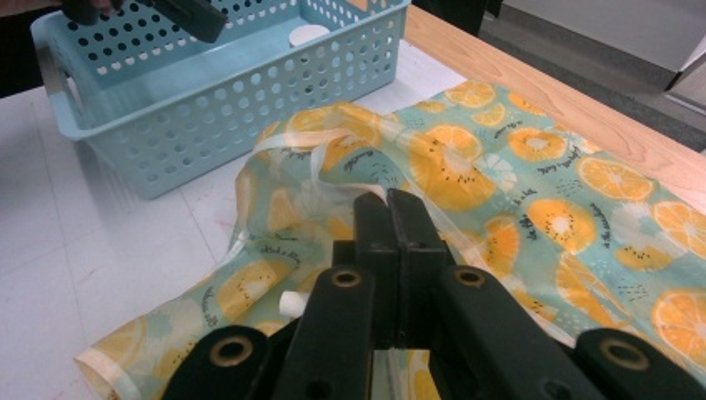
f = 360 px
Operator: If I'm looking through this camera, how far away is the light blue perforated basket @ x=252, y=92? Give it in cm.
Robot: Roughly 27.9 cm from the viewpoint.
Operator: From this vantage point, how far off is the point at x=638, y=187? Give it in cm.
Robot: It's 25.4 cm away.
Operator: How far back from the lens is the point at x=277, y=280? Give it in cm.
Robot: It's about 21.8 cm away.
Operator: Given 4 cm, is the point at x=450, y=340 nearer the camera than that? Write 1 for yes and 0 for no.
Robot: 0
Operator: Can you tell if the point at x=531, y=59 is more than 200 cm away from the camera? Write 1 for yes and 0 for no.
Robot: 0
